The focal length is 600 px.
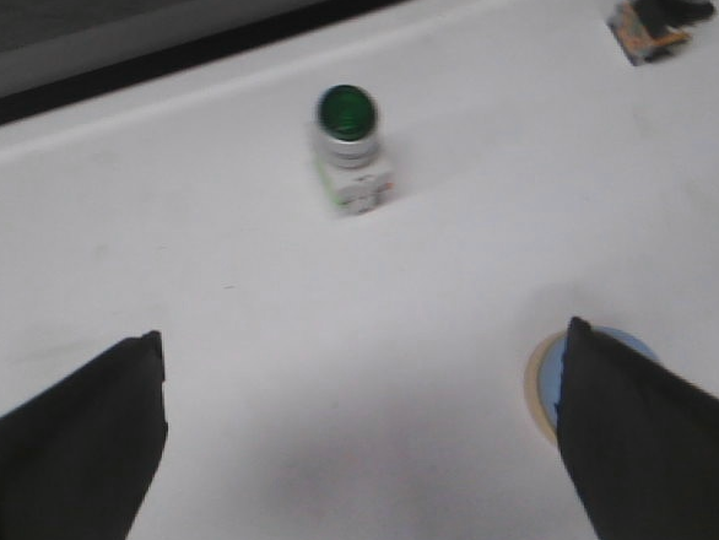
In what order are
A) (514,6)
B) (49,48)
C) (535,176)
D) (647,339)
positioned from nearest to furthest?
(49,48), (647,339), (535,176), (514,6)

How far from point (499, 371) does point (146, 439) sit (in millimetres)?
224

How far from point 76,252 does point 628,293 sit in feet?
0.920

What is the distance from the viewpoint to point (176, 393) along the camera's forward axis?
0.288 m

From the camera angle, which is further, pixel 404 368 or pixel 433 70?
pixel 433 70

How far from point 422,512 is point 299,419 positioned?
6.9 centimetres

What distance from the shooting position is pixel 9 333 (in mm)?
290

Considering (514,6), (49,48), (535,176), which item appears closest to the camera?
(49,48)

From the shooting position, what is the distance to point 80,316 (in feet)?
0.967

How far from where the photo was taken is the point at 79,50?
294 millimetres

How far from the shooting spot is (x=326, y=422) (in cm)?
28.8

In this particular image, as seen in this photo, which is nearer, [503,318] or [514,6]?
[503,318]

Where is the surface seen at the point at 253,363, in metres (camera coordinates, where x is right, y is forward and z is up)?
(-0.051, 0.294, -0.045)

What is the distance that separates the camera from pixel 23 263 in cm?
30.0

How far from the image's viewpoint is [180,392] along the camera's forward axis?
288 millimetres

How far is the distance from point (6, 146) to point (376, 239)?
0.657 ft

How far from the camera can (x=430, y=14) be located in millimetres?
355

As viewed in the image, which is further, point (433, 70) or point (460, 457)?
point (433, 70)

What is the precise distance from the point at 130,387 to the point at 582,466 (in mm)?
73

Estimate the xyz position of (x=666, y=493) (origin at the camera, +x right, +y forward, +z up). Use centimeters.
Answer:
(3.9, 7.8, -2.8)

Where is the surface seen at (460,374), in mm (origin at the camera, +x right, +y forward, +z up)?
(49, 297, -51)

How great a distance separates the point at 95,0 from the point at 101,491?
236 mm

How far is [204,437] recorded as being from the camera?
283 mm
